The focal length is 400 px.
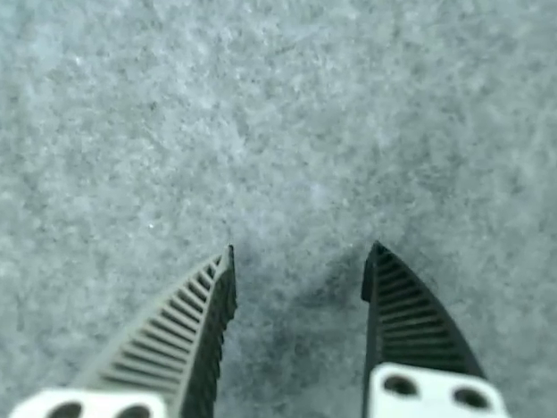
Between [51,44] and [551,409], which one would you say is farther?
[551,409]

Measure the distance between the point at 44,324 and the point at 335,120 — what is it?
0.295ft

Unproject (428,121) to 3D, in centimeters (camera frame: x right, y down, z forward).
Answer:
(3.7, -2.1, 10.1)

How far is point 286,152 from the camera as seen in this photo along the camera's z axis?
98mm

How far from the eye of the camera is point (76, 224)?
3.85 inches

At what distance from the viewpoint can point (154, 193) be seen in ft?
0.320

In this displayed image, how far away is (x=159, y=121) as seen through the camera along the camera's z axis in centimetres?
9.3

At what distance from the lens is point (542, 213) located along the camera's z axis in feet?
0.365

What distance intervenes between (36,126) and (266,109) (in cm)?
5.2

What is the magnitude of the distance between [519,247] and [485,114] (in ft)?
0.127

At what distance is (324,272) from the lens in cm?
10.8

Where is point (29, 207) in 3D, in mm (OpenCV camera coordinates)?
(-59, 0, 96)

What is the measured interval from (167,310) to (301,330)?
39mm

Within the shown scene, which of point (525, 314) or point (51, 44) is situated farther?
point (525, 314)

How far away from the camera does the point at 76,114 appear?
91 mm

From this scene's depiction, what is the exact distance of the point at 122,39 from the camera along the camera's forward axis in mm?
88

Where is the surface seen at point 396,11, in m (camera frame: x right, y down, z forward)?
(0.027, -0.045, 0.094)

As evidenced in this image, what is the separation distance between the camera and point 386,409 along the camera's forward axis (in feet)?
0.218

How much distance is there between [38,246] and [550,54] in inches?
5.26

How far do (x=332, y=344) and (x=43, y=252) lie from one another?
79 mm
